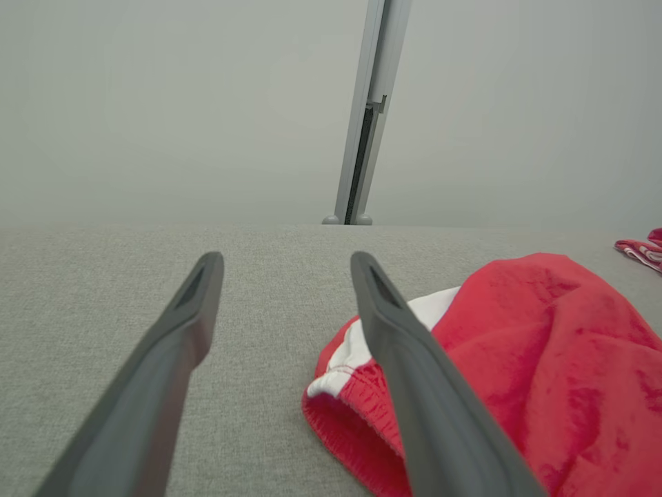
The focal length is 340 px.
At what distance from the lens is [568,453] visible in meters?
0.187

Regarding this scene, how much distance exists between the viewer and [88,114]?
59.7 cm

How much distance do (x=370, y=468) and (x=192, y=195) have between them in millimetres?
682

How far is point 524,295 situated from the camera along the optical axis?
0.296 meters

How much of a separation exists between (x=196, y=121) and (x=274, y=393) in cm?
61.2

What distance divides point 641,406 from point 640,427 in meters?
0.015

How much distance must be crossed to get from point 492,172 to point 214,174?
676 mm

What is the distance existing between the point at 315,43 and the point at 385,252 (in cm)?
46.9

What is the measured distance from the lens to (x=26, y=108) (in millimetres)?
563

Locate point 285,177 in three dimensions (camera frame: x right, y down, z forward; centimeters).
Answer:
(-10.5, -16.1, 75.3)

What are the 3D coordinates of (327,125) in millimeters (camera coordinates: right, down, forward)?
(-8, -262, 723)

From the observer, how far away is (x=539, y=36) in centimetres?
73.6

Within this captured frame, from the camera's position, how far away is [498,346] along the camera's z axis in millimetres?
248

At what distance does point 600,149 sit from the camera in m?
0.911

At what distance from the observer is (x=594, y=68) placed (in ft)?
2.618

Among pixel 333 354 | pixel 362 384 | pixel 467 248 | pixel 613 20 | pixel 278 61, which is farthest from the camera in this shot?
pixel 613 20

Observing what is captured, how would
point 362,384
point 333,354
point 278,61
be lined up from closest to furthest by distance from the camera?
point 362,384
point 333,354
point 278,61

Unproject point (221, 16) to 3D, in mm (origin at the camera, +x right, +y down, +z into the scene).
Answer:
(-194, -413, 584)

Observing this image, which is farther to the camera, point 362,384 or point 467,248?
point 467,248

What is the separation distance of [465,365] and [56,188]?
0.810 meters

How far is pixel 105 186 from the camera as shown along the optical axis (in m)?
0.664

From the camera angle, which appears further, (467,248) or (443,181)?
(443,181)
